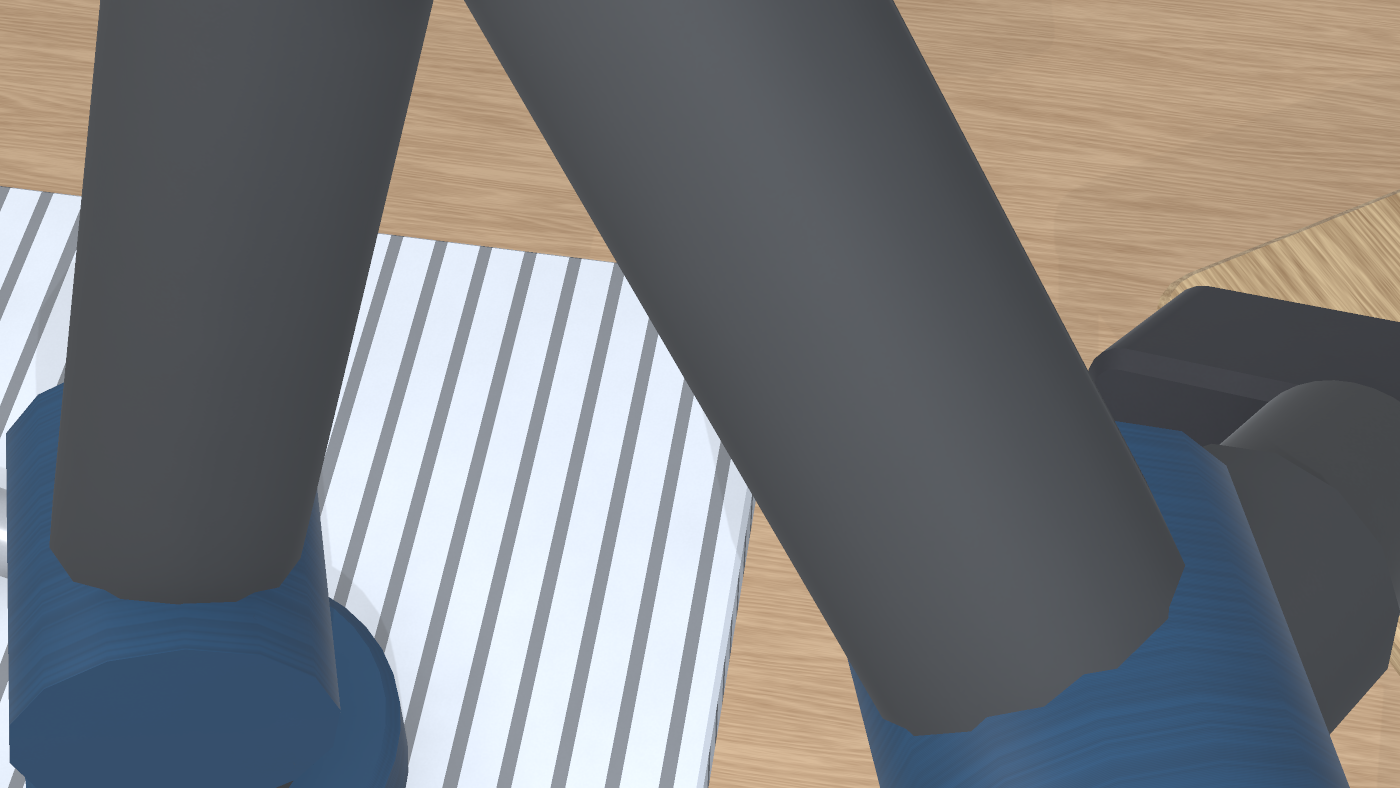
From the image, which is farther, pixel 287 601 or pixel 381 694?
pixel 381 694

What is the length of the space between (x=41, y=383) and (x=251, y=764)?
0.784 feet

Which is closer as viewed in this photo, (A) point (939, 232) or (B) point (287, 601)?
(A) point (939, 232)

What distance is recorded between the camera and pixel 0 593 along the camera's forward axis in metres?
0.77

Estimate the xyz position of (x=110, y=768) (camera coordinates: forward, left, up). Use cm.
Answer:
(62.0, 15.5, -9.8)

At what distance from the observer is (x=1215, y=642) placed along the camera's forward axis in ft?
1.40

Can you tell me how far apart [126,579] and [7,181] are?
5.273 ft

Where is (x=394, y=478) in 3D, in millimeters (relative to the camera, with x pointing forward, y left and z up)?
(797, 103, -28)

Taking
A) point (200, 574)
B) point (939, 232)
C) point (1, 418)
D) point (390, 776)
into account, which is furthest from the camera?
point (1, 418)

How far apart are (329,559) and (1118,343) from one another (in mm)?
307

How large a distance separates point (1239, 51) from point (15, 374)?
161.1cm

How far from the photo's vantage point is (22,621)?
1.985 feet

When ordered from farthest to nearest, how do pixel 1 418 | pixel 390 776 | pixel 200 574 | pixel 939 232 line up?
1. pixel 1 418
2. pixel 390 776
3. pixel 200 574
4. pixel 939 232

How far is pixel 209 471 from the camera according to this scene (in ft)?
1.79

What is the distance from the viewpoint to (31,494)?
622mm

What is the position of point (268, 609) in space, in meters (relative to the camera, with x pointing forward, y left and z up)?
(0.601, 0.110, -0.055)

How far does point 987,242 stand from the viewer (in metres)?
0.41

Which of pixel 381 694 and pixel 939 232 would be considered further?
pixel 381 694

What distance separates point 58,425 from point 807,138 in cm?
30.8

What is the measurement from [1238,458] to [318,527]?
26.9 centimetres

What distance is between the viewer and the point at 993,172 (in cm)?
212.1

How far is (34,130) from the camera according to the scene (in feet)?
7.01

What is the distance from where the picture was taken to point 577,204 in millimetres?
2092
